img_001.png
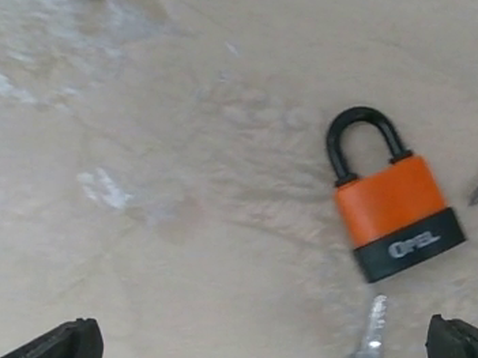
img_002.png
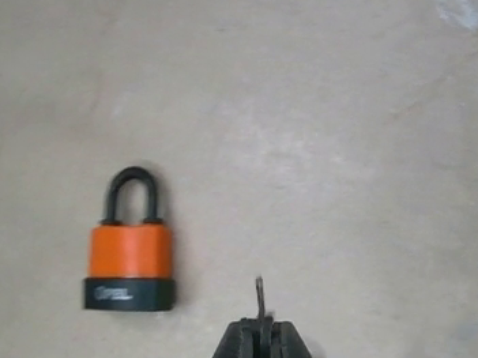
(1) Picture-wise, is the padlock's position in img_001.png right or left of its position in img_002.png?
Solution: right
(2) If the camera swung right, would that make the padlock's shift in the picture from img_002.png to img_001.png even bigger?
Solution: no
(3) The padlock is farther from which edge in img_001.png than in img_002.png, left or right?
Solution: left
